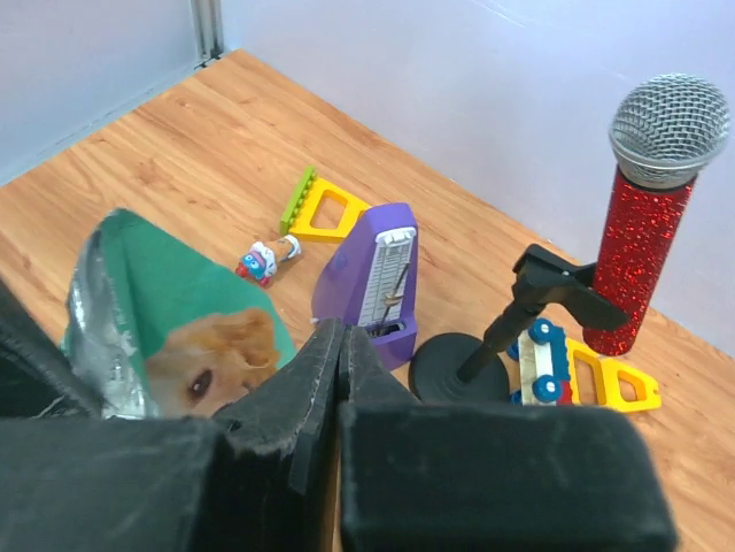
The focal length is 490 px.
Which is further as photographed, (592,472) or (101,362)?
(101,362)

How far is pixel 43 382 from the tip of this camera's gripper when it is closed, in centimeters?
9.2

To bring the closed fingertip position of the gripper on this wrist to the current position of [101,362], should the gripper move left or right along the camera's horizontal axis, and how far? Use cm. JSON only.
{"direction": "left", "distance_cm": 8.0}

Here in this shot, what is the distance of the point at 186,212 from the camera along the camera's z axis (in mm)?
599

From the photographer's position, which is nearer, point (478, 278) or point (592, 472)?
point (592, 472)

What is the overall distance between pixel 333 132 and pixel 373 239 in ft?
1.241

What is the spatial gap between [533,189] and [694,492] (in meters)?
0.379

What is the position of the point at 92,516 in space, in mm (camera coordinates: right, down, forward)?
(-17, 15, 30)

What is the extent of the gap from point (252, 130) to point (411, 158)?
0.229 m

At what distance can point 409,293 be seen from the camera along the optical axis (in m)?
0.458

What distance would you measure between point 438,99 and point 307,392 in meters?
0.599

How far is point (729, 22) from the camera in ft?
1.337

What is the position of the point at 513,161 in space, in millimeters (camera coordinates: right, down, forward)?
(185, -144, 621)

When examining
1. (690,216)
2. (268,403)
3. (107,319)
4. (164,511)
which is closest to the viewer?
(164,511)

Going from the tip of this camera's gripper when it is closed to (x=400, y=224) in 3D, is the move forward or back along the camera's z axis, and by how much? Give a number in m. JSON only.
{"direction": "forward", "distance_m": 0.237}

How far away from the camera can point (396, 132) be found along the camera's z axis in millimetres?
703

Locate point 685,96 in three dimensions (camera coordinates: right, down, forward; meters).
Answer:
(0.148, -0.084, 0.229)

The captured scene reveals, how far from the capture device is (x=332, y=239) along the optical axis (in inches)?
23.72

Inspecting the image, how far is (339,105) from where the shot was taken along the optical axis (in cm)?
73.8

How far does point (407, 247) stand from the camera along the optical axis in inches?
15.71

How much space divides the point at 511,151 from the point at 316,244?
269 millimetres

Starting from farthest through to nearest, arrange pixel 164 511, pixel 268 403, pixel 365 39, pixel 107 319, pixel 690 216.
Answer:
pixel 365 39, pixel 690 216, pixel 107 319, pixel 268 403, pixel 164 511

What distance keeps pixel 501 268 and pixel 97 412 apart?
1.762 ft

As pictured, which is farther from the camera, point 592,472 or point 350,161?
point 350,161

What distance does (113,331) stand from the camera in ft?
0.524

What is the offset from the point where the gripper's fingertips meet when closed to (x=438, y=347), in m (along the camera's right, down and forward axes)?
(0.084, 0.061, 0.388)

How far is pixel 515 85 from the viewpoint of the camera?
0.554m
